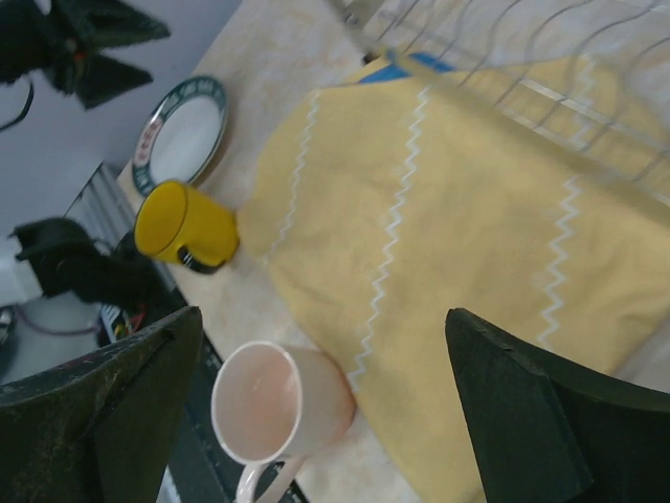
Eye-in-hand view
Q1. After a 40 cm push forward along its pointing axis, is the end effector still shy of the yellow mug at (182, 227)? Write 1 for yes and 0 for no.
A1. 0

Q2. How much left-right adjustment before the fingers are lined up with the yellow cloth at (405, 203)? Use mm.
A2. 68 to the right

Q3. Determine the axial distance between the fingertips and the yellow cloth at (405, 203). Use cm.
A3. 19.0

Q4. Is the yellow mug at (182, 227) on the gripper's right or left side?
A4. left

